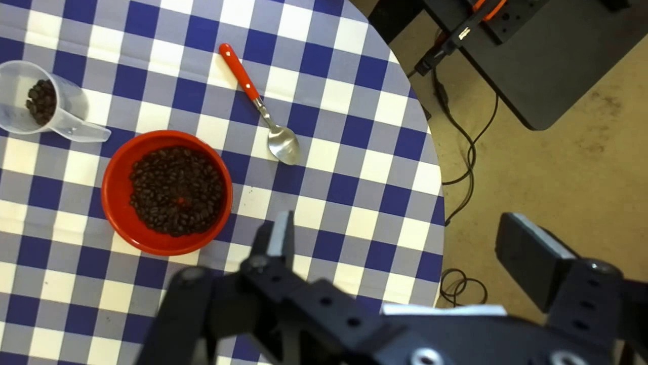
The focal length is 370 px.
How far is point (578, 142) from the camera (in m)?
1.396
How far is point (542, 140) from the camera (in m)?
1.382
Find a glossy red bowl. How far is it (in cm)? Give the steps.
Position in the image: (115, 195)
Edge pixels: (111, 158), (222, 228)
Size in pixels = sqrt((222 - 111)^2 + (228 - 158)^2) = 131 px
Physical size ≈ 16.1 cm
Depth = focal length * physical size / size in pixels = 370 * 16.1 / 131 = 45.5 cm
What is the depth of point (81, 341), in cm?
53.5
